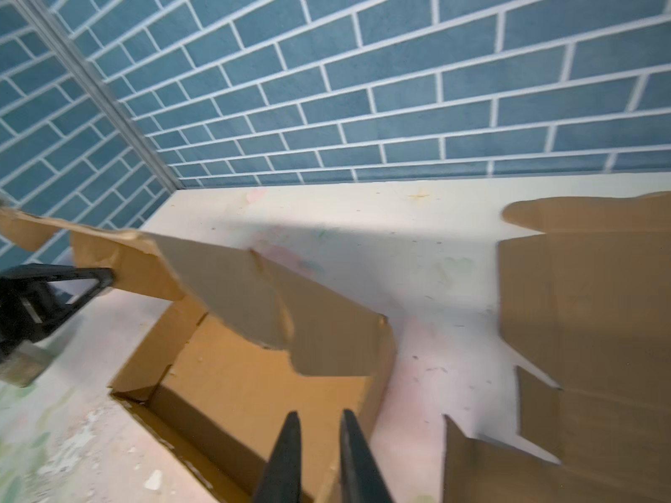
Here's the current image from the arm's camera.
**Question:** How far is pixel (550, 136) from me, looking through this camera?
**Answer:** It's roughly 0.377 metres from the lens.

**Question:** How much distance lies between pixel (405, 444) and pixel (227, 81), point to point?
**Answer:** Close to 0.562 metres.

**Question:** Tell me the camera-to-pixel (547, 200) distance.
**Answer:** Close to 0.346 metres.

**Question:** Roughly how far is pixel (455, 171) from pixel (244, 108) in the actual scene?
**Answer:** That's roughly 0.384 metres.

